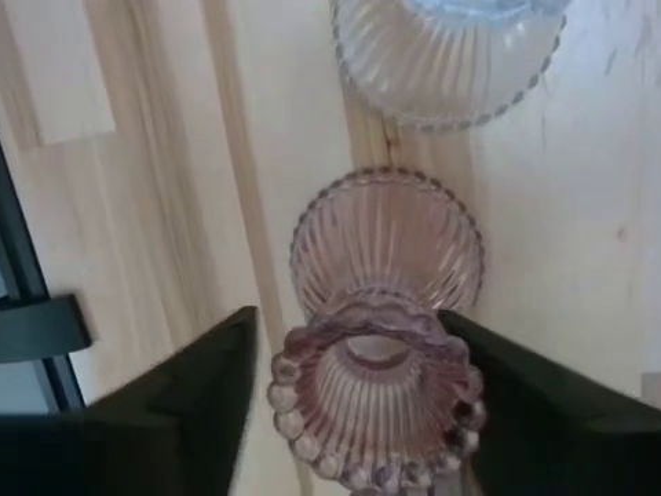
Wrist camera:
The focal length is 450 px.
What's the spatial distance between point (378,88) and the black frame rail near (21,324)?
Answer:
18.0 centimeters
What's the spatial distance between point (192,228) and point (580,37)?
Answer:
14.5 centimeters
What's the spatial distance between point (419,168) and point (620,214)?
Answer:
6.6 centimeters
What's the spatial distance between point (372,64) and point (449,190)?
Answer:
4.9 centimeters
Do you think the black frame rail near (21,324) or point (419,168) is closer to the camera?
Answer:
Point (419,168)
